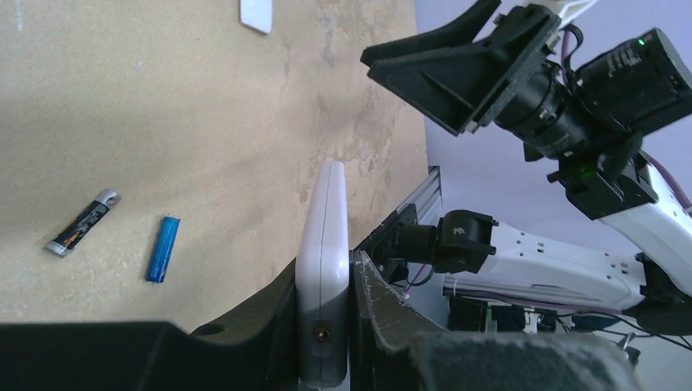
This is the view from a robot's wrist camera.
How far is the point at x=118, y=143 to the dark battery at x=82, y=222?
1) 0.052 m
2) 0.095 m
3) 0.015 m
4) 0.028 m

1

How far apart are the point at x=116, y=253 and the remote control at x=325, y=220 in real space, point to point?
1) 0.157 m
2) 0.283 m
3) 0.088 m
4) 0.049 m

1

Distance between the blue battery at x=163, y=249 and the point at x=617, y=164 please
1) 0.102 m
2) 0.053 m
3) 0.194 m
4) 0.370 m

4

